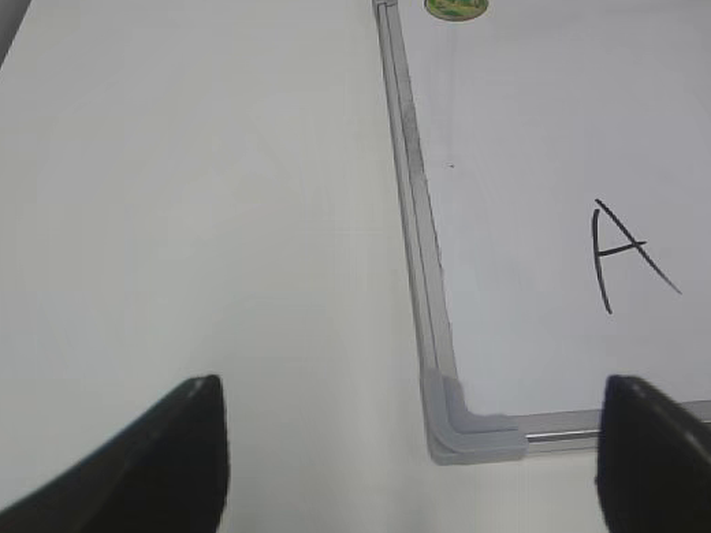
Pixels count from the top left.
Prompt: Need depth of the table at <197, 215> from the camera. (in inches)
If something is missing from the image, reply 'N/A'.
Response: 17.4 in

